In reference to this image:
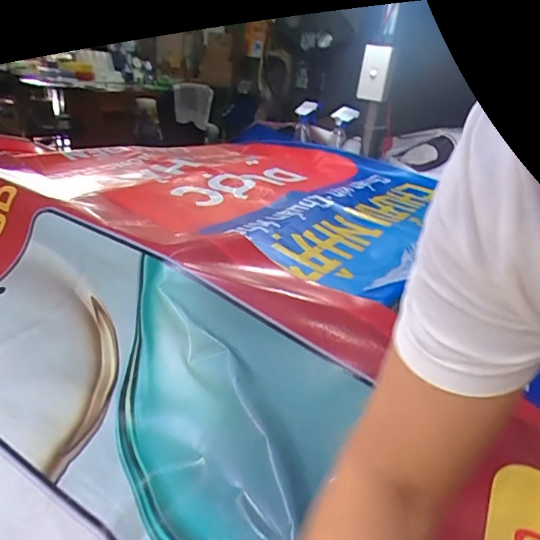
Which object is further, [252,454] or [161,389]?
[161,389]

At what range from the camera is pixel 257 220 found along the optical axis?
0.746 metres

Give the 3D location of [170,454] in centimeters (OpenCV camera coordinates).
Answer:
(-10.1, 18.8, 45.3)

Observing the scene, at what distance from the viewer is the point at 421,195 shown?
1056mm

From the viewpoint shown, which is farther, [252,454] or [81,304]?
[81,304]

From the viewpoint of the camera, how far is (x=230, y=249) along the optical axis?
620mm

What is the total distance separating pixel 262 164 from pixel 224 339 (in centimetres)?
73.5

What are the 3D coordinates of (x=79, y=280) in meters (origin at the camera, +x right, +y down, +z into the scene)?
(-0.267, 0.015, 0.624)

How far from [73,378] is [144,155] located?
70.0 cm

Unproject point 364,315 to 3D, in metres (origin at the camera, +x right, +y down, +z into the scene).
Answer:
(0.118, 0.057, 0.553)

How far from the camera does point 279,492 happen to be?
41.1 cm

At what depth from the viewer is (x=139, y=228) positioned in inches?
25.88

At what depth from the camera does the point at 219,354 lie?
51.6 centimetres

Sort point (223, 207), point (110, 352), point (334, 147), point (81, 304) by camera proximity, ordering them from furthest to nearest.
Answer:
point (334, 147) → point (223, 207) → point (81, 304) → point (110, 352)

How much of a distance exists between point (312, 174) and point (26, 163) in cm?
66.2

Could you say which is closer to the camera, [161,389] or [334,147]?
[161,389]

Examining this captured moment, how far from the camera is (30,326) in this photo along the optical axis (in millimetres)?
594

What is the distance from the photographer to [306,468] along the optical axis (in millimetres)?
425

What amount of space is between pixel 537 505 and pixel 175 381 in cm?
39.1

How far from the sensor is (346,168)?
124.0cm

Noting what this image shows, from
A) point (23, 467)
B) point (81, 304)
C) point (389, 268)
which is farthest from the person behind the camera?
point (389, 268)

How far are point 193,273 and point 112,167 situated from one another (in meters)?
0.531

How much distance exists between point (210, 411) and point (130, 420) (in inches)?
3.42
